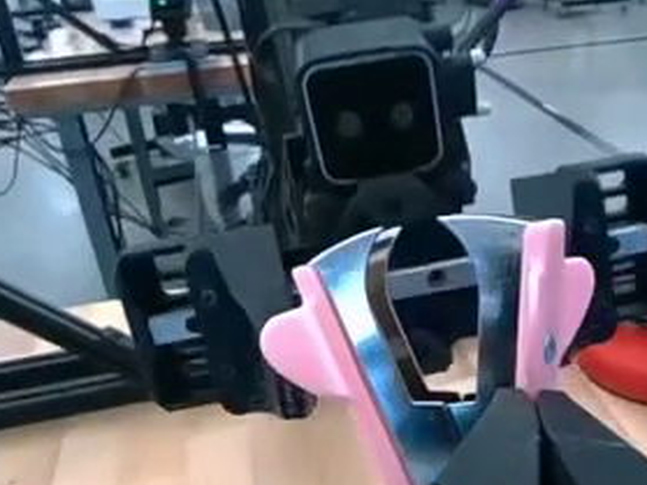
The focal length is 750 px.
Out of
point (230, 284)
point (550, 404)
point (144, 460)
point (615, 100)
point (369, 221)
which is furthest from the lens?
point (615, 100)

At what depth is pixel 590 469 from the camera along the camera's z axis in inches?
2.89

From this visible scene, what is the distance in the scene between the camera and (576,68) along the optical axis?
483.8 cm

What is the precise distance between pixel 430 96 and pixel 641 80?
15.330ft

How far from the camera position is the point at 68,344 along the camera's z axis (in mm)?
624

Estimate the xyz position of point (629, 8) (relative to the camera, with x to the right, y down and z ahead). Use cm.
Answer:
(244.6, -189.2, 583.0)

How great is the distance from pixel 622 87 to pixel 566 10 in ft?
6.691

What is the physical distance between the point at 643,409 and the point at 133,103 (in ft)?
5.199

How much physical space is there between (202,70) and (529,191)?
1.724 m

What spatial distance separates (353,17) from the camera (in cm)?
31.0

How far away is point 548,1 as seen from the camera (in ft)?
20.919

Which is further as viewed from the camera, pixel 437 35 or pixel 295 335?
pixel 437 35

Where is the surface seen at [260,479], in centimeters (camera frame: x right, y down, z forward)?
(-4.3, 16.8, 54.1)

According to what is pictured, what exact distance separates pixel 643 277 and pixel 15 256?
281.7 cm

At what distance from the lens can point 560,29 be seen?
571.4 centimetres

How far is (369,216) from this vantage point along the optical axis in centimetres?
25.7

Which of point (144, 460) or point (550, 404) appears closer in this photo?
point (550, 404)

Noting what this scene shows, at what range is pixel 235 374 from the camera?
0.244 m

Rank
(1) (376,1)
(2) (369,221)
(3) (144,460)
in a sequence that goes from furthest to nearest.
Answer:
1. (3) (144,460)
2. (1) (376,1)
3. (2) (369,221)

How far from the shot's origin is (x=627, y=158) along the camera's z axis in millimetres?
247

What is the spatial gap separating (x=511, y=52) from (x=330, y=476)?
5166 mm

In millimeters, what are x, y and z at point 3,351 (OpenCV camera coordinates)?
(-287, 102, 746)
